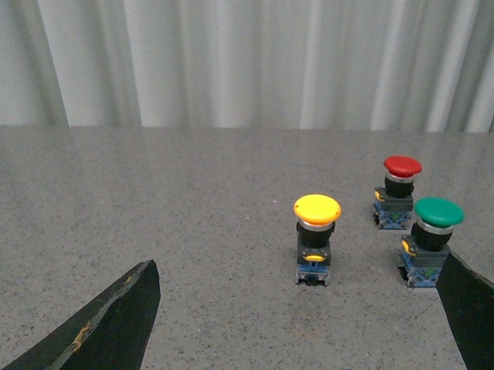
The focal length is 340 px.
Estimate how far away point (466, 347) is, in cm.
8.8
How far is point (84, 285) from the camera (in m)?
0.304
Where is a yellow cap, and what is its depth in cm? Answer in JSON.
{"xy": [315, 208], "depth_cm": 27.9}
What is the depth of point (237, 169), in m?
0.511
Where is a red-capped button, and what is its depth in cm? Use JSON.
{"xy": [404, 167], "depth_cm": 35.1}
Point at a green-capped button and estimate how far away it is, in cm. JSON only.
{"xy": [437, 212], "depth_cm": 27.4}
